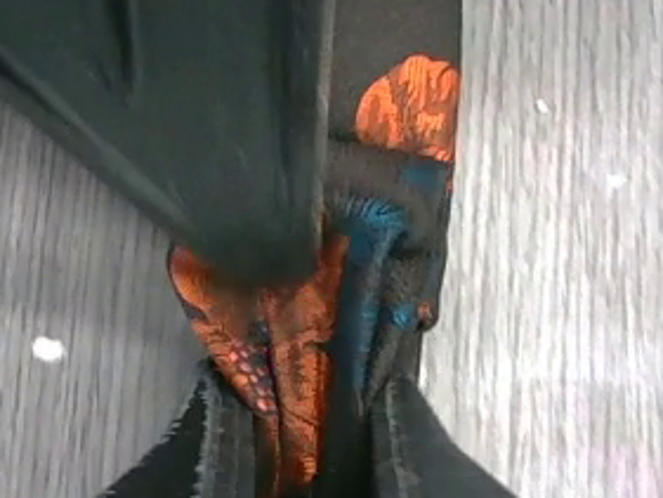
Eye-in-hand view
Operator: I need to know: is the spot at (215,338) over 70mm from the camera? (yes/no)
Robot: yes
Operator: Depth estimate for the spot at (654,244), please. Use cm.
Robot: 16.2cm
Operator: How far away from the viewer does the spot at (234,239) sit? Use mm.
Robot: 121mm
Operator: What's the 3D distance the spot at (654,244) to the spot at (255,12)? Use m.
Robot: 0.093m
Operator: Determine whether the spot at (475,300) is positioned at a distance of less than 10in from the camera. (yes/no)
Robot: yes
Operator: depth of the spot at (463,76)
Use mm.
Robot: 167mm
